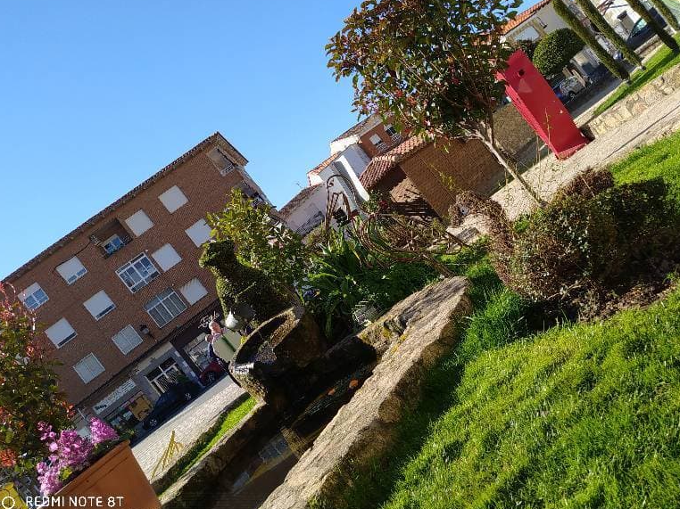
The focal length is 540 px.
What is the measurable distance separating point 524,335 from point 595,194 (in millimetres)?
1214

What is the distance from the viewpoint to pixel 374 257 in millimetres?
8421

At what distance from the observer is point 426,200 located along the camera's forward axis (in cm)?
2049

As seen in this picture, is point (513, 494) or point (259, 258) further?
point (259, 258)

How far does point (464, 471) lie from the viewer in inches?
110

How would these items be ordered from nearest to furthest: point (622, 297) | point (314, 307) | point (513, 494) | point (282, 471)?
1. point (513, 494)
2. point (622, 297)
3. point (282, 471)
4. point (314, 307)

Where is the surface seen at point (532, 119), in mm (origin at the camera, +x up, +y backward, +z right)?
(3326, -13213, 4721)

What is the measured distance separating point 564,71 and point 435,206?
24.4 metres

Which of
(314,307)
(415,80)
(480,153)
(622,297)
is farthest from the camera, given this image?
(480,153)

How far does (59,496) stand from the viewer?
438cm

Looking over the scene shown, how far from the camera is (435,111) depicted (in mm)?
6702

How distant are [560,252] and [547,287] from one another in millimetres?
309

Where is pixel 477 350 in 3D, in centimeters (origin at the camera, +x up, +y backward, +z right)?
(-76, -421, 108)

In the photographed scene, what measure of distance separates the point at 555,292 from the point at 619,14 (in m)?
44.1

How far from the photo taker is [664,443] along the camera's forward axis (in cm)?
206

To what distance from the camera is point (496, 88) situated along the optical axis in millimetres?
6648

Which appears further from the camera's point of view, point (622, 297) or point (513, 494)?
point (622, 297)

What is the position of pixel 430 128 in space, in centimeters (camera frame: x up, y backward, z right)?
(161, -692, 116)

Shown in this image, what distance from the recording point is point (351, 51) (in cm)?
655

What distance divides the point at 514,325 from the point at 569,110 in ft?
88.5

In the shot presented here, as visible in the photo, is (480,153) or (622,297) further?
(480,153)

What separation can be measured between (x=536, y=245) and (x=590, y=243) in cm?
36

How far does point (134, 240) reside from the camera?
3545 cm
